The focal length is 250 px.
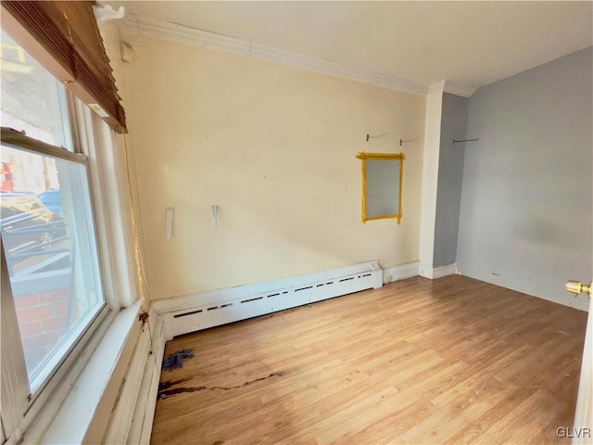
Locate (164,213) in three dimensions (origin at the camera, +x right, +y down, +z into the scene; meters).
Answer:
(-1.13, -0.08, 2.12)

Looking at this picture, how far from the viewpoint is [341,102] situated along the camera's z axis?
276cm

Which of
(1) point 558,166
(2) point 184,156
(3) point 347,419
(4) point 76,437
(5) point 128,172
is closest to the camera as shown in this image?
(4) point 76,437

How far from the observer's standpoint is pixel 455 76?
2928 millimetres

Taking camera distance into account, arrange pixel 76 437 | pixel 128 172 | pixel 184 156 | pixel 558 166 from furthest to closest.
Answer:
1. pixel 558 166
2. pixel 184 156
3. pixel 128 172
4. pixel 76 437

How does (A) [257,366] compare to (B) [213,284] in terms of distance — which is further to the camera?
(B) [213,284]

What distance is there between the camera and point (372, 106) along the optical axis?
295 centimetres

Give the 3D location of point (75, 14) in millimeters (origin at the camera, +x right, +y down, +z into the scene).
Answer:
(-783, -737, 877)

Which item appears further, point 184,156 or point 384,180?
point 384,180

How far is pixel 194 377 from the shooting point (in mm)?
1705

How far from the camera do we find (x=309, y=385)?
1628 mm

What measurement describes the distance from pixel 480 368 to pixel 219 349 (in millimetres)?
1938

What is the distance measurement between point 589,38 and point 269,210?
10.7 feet

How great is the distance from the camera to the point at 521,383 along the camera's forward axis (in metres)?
1.60

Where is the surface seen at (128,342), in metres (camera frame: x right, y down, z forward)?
(-0.89, 0.64, 1.32)

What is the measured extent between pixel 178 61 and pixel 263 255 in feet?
6.07

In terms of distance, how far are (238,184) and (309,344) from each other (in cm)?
154

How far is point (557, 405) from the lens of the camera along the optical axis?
144 cm

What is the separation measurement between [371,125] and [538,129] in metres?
1.79

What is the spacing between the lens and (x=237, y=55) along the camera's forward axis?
2234 mm

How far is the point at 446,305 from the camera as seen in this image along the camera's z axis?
2.67 m

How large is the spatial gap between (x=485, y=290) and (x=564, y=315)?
27.2 inches

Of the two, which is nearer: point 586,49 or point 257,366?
point 257,366
